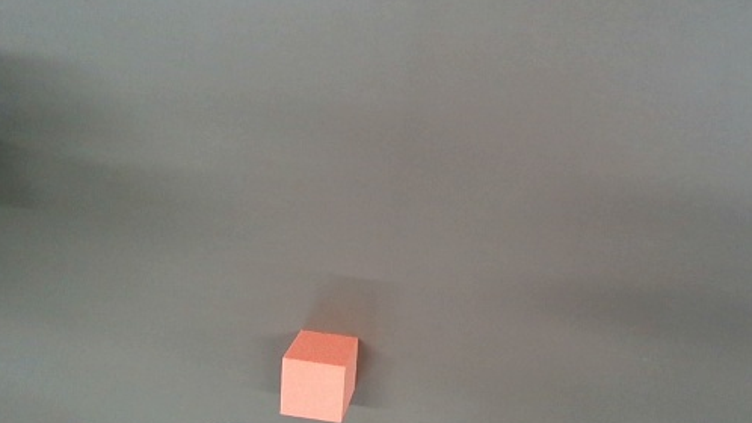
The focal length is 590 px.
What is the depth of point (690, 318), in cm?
57.9
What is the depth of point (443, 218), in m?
0.558
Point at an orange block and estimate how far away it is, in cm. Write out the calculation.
Location: (319, 375)
Endpoints: (312, 417), (324, 332)
Apparent span = √((324 − 312)² + (417 − 332)²) = 86 px
Physical span ≈ 8.3 cm
Distance from the camera = focal length × physical span / apparent span = 590 × 8.3 / 86 = 56.9 cm
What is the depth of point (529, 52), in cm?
51.0
